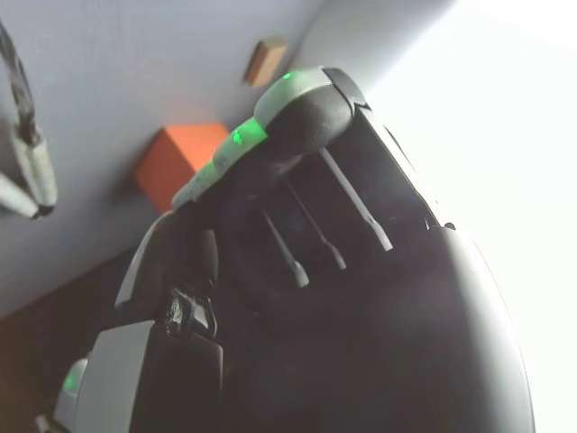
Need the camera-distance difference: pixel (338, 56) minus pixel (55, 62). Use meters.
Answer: 0.188 meters
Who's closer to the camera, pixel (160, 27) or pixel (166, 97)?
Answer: pixel (160, 27)
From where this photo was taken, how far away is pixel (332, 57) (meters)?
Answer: 0.383 meters
